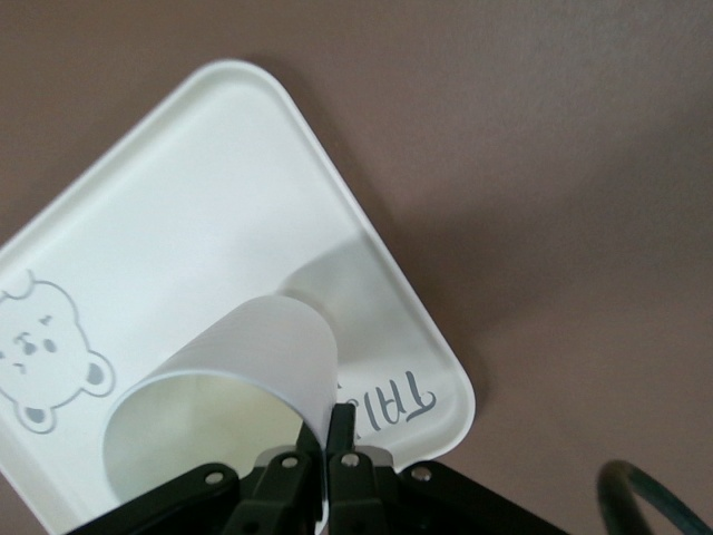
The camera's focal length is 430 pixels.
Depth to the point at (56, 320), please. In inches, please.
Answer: 10.3 inches
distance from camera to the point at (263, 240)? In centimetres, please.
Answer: 21.9 centimetres
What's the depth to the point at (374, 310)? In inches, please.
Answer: 8.5 inches
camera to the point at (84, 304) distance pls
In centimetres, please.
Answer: 25.4 centimetres
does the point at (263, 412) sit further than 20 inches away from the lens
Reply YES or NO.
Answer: NO
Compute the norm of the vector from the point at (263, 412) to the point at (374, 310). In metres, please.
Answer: 0.071 metres
